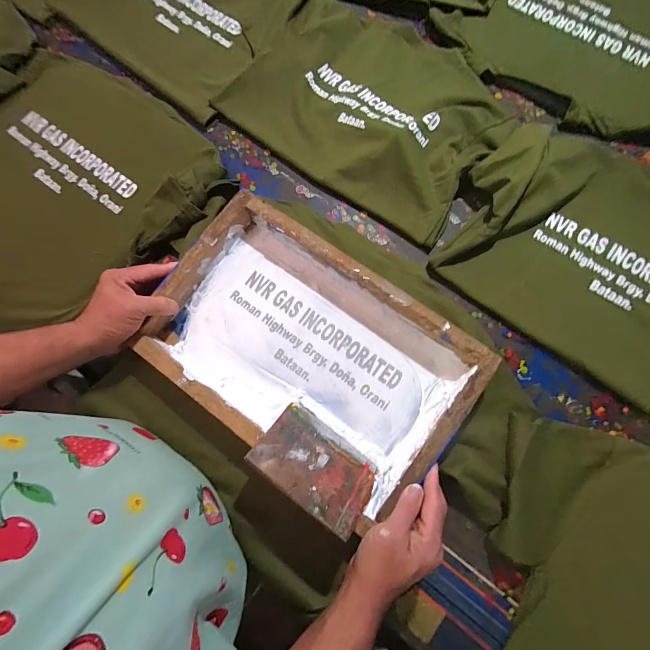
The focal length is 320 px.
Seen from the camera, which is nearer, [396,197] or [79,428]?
[79,428]

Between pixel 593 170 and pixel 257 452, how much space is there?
2.099 ft

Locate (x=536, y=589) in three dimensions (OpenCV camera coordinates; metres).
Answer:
(0.262, 0.327, 0.400)

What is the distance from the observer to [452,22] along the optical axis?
1.939 ft

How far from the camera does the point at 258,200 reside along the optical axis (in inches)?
18.54

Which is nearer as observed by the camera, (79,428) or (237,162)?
(79,428)

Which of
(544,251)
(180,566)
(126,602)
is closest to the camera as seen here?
(126,602)

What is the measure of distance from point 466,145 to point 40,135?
0.732 m

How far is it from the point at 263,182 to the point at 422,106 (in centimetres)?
32.0

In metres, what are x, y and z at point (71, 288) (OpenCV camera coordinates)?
(-0.391, -0.056, 0.497)

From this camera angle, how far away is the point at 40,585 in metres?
0.191

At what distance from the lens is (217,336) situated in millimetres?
479

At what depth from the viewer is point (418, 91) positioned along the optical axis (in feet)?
1.915

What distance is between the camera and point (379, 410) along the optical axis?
1.458 ft

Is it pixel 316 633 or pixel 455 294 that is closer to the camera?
pixel 316 633

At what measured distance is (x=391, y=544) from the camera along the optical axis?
0.337 metres

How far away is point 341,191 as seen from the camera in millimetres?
543

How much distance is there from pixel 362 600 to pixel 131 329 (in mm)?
405

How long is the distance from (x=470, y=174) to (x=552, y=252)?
0.177 meters

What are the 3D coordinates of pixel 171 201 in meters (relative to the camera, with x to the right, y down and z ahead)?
(-0.241, -0.194, 0.505)

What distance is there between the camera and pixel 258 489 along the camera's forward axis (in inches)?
16.83

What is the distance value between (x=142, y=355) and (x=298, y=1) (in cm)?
69.1

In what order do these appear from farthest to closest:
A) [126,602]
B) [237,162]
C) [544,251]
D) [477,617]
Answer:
[237,162] > [544,251] > [477,617] > [126,602]
